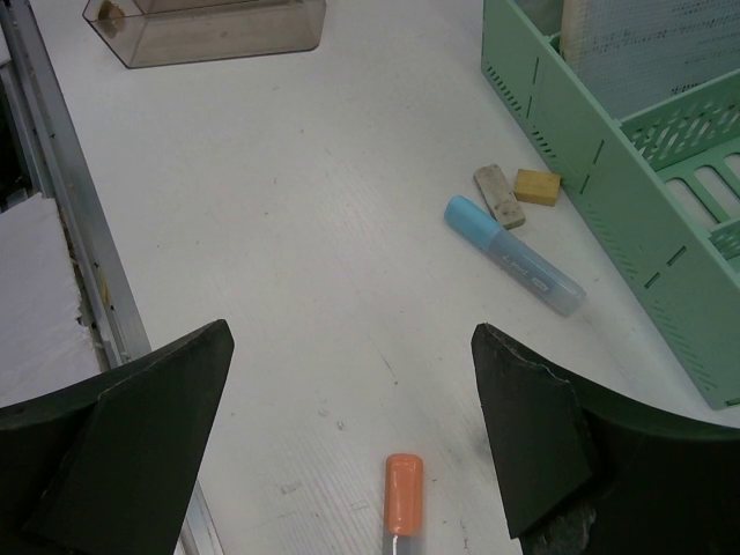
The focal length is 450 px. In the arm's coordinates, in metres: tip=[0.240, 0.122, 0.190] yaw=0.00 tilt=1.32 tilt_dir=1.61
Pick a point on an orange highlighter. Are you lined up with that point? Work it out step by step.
Orange highlighter: at (405, 468)
Going straight down, the gripper lands at: (402, 416)
Error right in the image ≈ 0.002 m
Error up in the image ≈ -0.034 m
Image right, in the arm's axes = (cos(yaw), sin(yaw)) = (cos(0.00), sin(0.00)) = (1.000, 0.000)
Image up, in the arm's axes = (-sin(yaw), cos(yaw)) = (0.000, 1.000)
Move = error right × image right + error up × image up = 0.002 × (1.000, 0.000) + (-0.034) × (0.000, 1.000) = (0.002, -0.034) m
Target = tip + move = (0.240, 0.122) + (0.002, -0.034) = (0.242, 0.088) m
Length of the move = √(0.002² + (-0.034)²) = 0.034 m
Lined up (within 0.02 m)? 0.034 ≥ 0.02, so no
